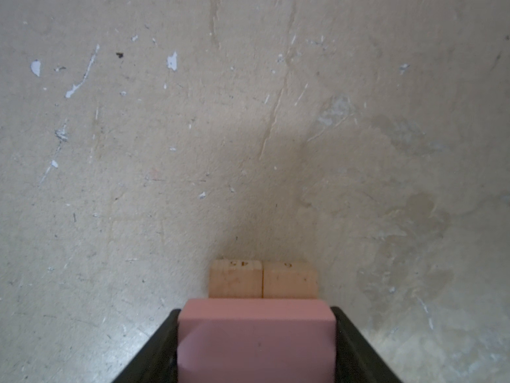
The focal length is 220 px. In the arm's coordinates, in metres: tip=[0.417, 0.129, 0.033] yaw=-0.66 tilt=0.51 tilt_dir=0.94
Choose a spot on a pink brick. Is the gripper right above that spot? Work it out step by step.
Pink brick: pixel (256, 344)
Where the gripper would land: (251, 322)
Offset right in the image: about 0.002 m
Offset up in the image: about 0.001 m
Image right, in the arm's axes = (cos(yaw), sin(yaw)) = (cos(-0.66), sin(-0.66)) = (0.790, -0.613)
Image up, in the arm's axes = (-sin(yaw), cos(yaw)) = (0.613, 0.790)
Move = offset right * image right + offset up * image up = 0.002 * (0.790, -0.613) + 0.001 * (0.613, 0.790) = (0.002, 0.000) m
Goal = tip + move = (0.417, 0.129) + (0.002, 0.000) = (0.419, 0.129) m
Length of the move = sqrt(0.002^2 + 0.000^2) = 0.002 m
Lined up (within 0.02 m)? 0.002 < 0.02, so yes
